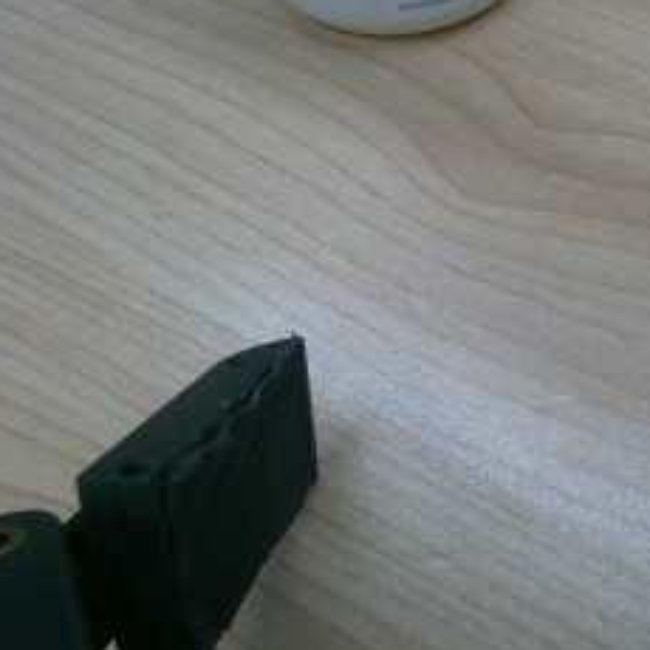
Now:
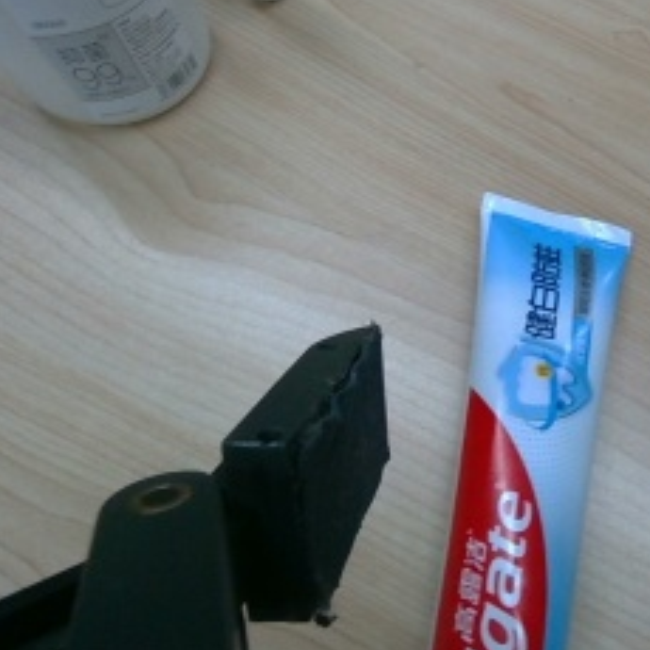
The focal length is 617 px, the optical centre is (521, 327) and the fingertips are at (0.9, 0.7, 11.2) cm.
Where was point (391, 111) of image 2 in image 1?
out of view
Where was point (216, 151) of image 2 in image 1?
[558, 64]
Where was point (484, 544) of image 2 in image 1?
out of view
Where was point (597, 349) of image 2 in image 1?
out of view
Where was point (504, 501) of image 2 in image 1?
out of view
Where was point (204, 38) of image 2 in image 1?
out of view
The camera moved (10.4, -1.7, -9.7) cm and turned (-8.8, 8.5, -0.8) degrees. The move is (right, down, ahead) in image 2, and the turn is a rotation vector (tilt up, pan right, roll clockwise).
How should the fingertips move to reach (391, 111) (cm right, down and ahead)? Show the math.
Same point in image 1: out of view, so can't triangulate
Depth by eye ≈ 24.6 cm
Right of the camera = (x - centre x) × depth / focal length = (391 - 521) × 24.6 / 617 = -5.2 cm
Down from the camera = (y - centre y) × depth / focal length = (111 - 327) × 24.6 / 617 = -8.6 cm
From the fingertips = (right, down, depth) - fingertips = (-5.2, -8.6, 24.6) - (0.9, 0.7, 11.2) = (-6.1, -9.3, 13.4) cm
Would closing now pinch that exact spot? no
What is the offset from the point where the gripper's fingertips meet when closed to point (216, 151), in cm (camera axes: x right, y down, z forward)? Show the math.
Same point in image 1: (558, 64)
Lens distortion: small
With the camera's turn undone = (558, 64) rotated by (8.8, -8.5, 0.8) degrees = (470, -58)
Shift in x = 470 - 216 = 254 px
Pixels from centre = 470 - 521 = -51 px
Depth = (focal length × move right - pixels from centre × move ahead) / shift = (617 × 10.4 - (-51) × (-9.7)) / 254 = (6416.8 - 494.7) / 254 = 5922.1 / 254 = 23.3 cm
Right of the camera = (x - centre x) × depth / focal length = (216 - 521) × 23.3 / 617 = -11.5 cm
Down from the camera = (y - centre y) × depth / focal length = (151 - 327) × 23.3 / 617 = -6.6 cm
From the fingertips = (right, down, depth) - fingertips = (-11.5, -6.6, 23.3) - (0.9, 0.7, 11.2) = (-12.4, -7.3, 12.1) cm
Would closing now pinch that exact spot? no
